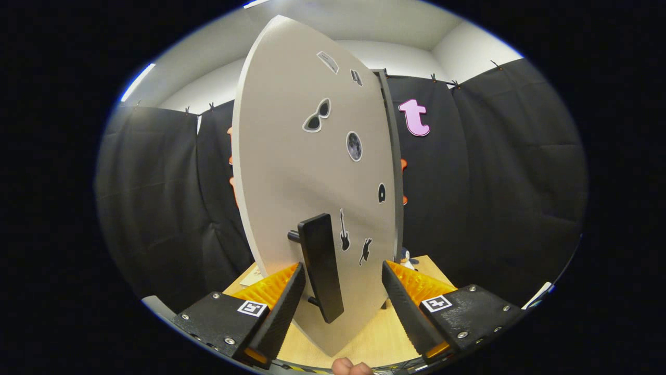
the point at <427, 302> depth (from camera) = 6.5 centimetres.
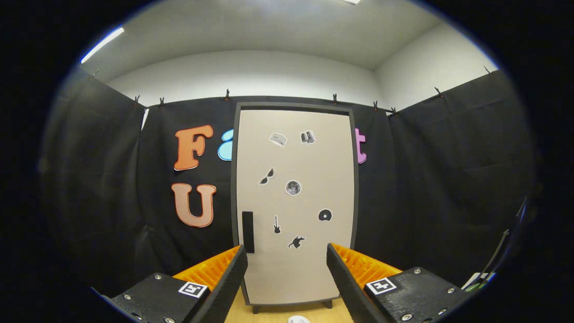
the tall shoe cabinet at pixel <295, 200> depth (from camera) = 46.7 centimetres.
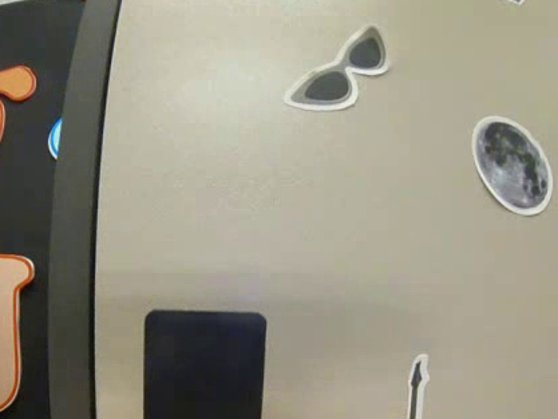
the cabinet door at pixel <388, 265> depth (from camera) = 15.4 centimetres.
